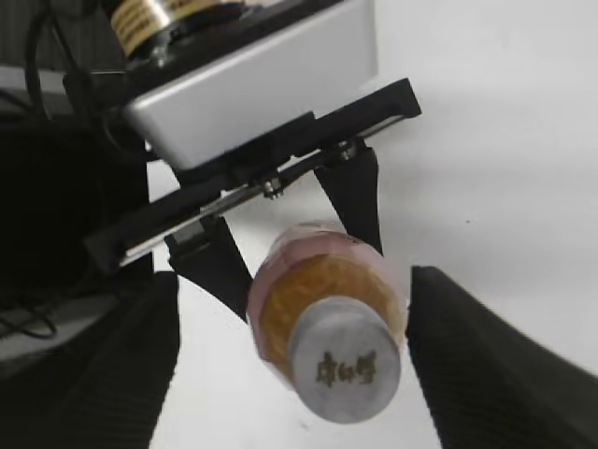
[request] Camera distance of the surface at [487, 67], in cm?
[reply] The distance from the camera to the surface at [487, 67] comes out to 33.1 cm.
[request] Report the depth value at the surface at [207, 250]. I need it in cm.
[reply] The camera is separated from the surface at [207, 250] by 19.3 cm.
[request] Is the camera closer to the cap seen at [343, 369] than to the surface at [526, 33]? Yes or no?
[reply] yes
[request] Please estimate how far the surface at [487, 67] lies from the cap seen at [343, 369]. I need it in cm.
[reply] As the crow flies, the surface at [487, 67] to the cap seen at [343, 369] is 28.5 cm.
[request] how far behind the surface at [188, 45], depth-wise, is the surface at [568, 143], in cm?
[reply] Relative to the surface at [188, 45], the surface at [568, 143] is further back by 20.8 cm.
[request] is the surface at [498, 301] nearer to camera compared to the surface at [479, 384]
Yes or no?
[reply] no
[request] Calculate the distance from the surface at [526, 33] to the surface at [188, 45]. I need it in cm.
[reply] In the real scene, the surface at [526, 33] and the surface at [188, 45] are separated by 29.5 cm, point to point.
